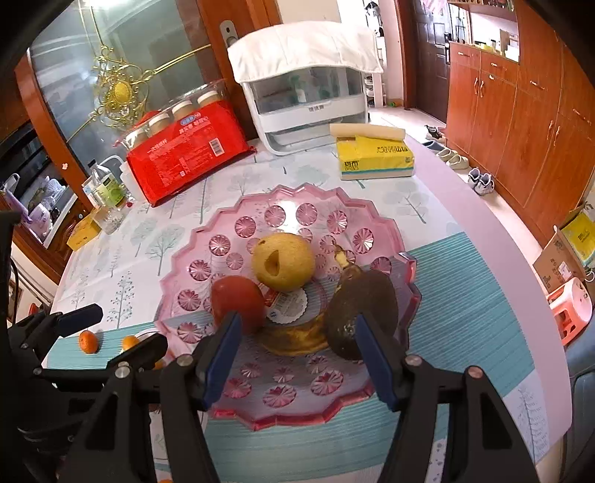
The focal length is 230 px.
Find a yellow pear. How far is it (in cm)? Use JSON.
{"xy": [282, 257], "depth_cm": 23.8}
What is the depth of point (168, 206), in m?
0.474
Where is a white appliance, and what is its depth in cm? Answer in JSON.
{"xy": [283, 96], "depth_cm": 37.3}
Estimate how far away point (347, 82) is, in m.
0.366
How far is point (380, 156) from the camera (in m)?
0.337
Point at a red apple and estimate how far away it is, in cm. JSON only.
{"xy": [232, 292], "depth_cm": 21.3}
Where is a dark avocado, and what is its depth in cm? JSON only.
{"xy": [370, 291], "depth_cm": 16.2}
